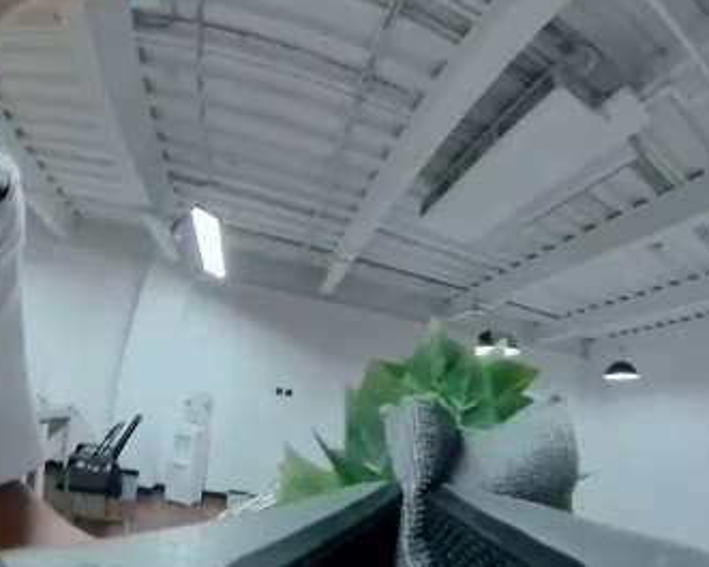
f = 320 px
point (146, 491) camera range (feet) = 10.1
point (333, 178) range from camera (feet) = 8.6
point (380, 210) range from camera (feet) = 8.0
point (367, 191) / point (375, 300) distance (feet) = 6.5
more remote of point (375, 300) and point (367, 191) = point (375, 300)
estimated depth of point (476, 75) (feet) = 4.1
depth to point (183, 251) (feet) = 11.9
distance from point (380, 210) to point (183, 251) (feet) = 8.0
